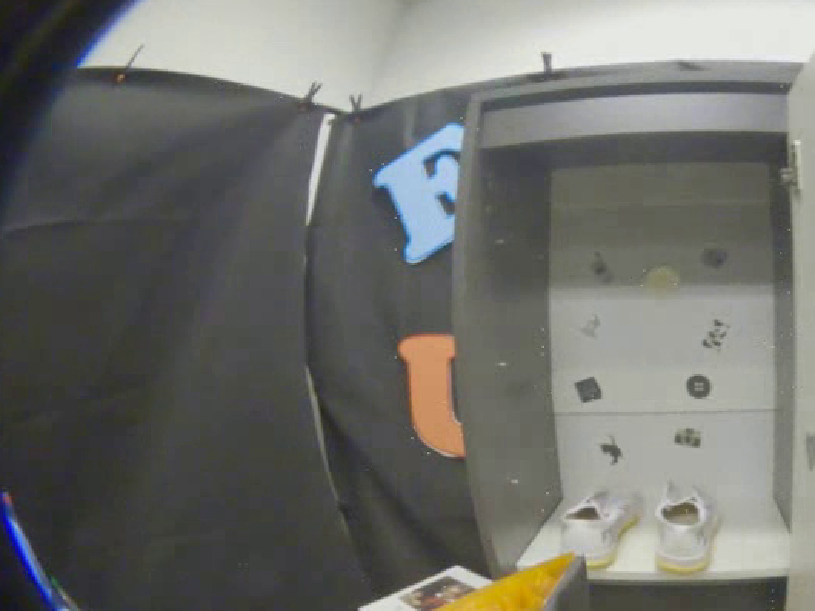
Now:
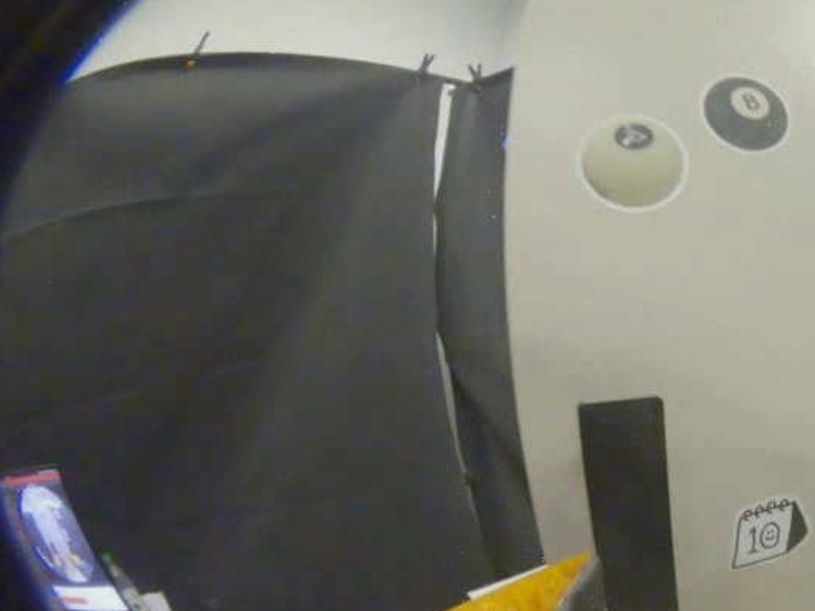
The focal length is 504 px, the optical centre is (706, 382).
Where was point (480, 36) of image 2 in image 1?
[365, 64]
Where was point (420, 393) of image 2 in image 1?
[293, 421]
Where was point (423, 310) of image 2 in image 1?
[295, 340]
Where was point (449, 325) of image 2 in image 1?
[317, 355]
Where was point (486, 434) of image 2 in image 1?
[354, 461]
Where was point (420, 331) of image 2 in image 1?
[292, 361]
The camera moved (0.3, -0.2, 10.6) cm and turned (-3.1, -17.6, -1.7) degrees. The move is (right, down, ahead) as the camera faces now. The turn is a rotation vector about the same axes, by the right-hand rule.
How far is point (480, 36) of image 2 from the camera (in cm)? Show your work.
In image 1: (365, 64)
Lens distortion: too large to triangulate
Depth ≈ 112.5 cm
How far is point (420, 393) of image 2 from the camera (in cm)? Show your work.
In image 1: (293, 421)
Lens distortion: too large to triangulate
Depth ≈ 98.4 cm
